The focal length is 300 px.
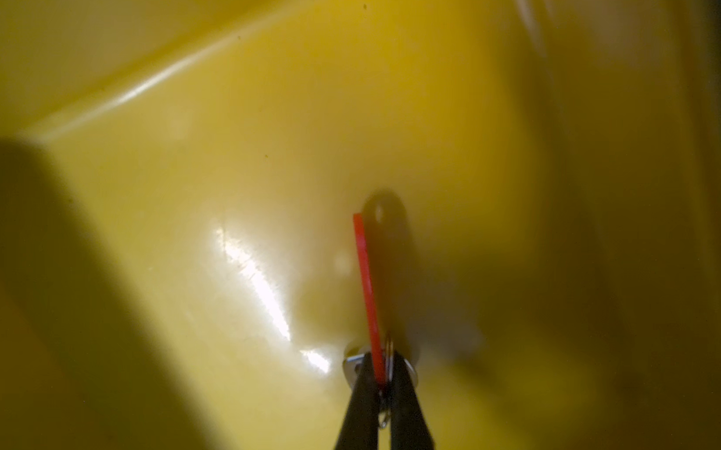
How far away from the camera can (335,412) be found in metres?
0.11

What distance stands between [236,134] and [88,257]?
62 mm

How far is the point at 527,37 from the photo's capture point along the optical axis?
0.288 feet

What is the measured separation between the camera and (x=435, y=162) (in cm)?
9.4

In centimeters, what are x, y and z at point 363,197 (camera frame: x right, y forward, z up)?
(0.1, 9.6, 0.9)

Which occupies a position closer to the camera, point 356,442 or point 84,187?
point 356,442

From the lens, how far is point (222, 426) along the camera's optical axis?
11.0 centimetres

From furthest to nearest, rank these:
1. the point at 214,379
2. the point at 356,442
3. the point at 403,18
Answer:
the point at 214,379, the point at 403,18, the point at 356,442

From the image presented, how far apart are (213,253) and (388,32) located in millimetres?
86

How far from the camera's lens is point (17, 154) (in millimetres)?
92

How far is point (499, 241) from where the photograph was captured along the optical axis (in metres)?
0.10

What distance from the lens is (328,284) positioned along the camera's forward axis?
10.1 centimetres

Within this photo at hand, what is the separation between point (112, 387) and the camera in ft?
0.35

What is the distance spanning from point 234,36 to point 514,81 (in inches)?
3.45

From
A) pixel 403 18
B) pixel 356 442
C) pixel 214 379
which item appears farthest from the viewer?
pixel 214 379

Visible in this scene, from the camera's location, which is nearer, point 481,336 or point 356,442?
point 356,442

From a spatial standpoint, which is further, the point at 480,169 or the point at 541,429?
the point at 541,429

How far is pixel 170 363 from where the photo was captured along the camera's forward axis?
10.6cm

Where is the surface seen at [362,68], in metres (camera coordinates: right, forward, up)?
(0.001, 0.089, 0.045)

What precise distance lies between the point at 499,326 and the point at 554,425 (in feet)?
0.15

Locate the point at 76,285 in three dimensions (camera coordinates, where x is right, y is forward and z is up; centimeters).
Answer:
(-9.4, 10.1, -1.8)

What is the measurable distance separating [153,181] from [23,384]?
0.07 meters

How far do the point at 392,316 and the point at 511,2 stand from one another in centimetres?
10.0
